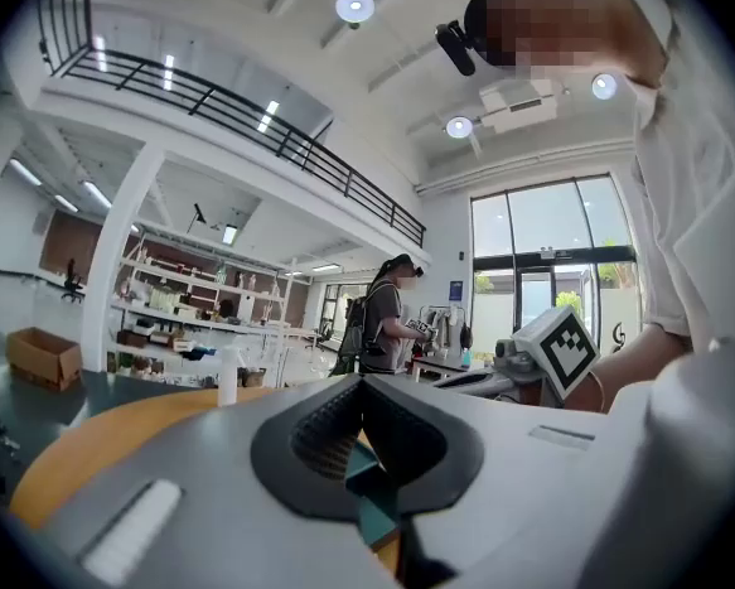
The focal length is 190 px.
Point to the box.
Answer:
(366,506)

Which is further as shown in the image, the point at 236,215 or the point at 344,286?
the point at 344,286

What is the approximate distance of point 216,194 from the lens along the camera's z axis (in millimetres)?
2149

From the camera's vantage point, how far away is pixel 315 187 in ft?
7.131

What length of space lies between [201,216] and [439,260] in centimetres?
435.8

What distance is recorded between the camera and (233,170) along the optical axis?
1.502 metres

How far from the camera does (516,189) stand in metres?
3.307

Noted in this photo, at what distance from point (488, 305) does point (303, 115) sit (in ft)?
17.591

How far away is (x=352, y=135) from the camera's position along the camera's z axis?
2.930 metres

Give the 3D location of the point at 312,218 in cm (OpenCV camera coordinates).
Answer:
(-74.7, -101.8, 238.6)

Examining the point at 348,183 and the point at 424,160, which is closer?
the point at 348,183

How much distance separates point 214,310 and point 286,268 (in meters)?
1.008

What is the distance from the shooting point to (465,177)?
140.65 inches

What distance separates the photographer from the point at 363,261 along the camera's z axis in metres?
4.278

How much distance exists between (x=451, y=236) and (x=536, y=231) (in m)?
1.819

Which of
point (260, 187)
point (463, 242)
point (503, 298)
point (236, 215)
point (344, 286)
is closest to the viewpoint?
point (260, 187)

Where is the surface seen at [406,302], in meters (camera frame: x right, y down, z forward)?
(0.936, 0.185, 4.509)

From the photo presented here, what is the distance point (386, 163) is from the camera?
3.627 metres
